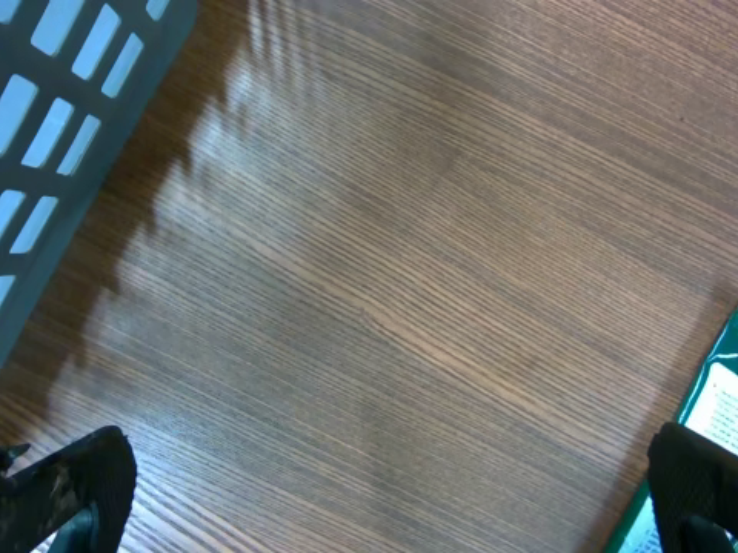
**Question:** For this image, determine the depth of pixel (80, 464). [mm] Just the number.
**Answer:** 81

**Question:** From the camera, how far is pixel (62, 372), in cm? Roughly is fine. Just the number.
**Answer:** 26

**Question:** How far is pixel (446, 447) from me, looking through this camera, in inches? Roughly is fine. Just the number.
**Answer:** 10

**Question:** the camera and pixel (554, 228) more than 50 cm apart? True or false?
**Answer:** False.

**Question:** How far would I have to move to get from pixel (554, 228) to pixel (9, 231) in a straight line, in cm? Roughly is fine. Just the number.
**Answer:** 24

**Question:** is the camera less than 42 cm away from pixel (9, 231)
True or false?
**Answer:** True.

